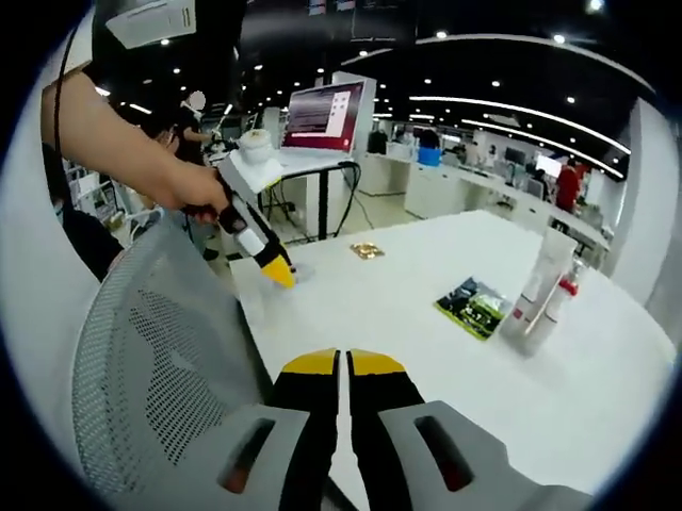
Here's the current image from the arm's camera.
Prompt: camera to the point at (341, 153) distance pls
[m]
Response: Its depth is about 0.586 m.

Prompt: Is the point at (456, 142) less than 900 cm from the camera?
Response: Yes

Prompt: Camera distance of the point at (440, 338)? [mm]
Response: I'd say 300 mm.

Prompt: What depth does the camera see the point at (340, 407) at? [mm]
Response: 204 mm from the camera.

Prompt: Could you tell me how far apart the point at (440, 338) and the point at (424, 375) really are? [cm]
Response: It comes to 7.6 cm.

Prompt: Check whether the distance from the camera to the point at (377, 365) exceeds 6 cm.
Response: Yes

